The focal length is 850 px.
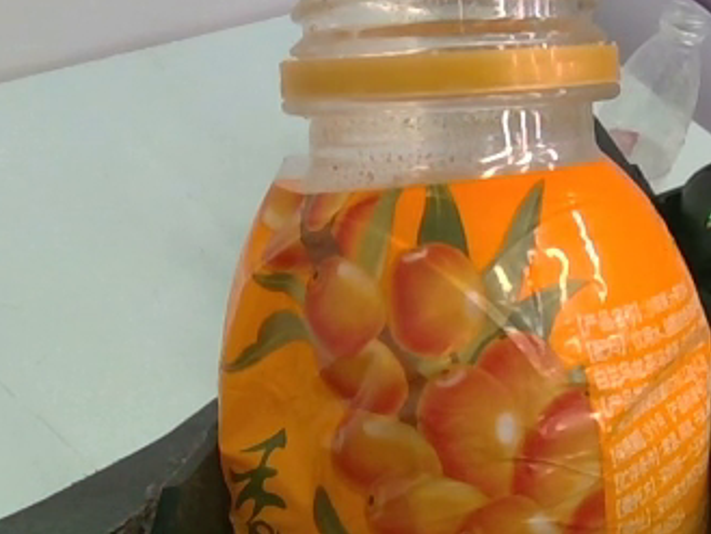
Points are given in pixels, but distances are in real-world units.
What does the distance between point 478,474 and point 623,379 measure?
19 mm

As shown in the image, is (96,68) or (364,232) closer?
(364,232)

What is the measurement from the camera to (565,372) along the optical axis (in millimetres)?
87

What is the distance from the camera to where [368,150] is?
9.8cm

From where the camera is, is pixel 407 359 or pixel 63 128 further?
pixel 63 128

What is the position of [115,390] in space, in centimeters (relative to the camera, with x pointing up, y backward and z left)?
(-7.4, -53.1, 14.1)

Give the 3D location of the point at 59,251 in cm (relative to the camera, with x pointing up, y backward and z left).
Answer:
(1.0, -60.1, 19.5)

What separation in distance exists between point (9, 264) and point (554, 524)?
56.3cm

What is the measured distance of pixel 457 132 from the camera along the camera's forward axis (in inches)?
3.75

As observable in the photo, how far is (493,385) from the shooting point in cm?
8.6

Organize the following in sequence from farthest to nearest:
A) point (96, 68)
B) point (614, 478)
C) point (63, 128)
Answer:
point (96, 68) → point (63, 128) → point (614, 478)

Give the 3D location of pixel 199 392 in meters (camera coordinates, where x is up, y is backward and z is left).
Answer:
(-0.077, -0.537, 0.094)

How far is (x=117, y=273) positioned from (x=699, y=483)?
53.4 centimetres

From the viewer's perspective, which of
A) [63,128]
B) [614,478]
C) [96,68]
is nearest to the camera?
[614,478]

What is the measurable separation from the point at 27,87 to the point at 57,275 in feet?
0.67

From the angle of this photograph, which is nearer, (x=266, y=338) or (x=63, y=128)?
(x=266, y=338)

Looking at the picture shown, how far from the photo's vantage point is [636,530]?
8.9cm

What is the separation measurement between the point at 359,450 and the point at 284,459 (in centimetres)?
1.0

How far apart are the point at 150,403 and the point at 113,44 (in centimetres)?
37.0

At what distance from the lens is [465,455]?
0.09 m

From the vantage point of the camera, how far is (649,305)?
9.3 centimetres

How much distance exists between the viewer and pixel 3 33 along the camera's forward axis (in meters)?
0.70

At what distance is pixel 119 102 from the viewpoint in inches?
28.21
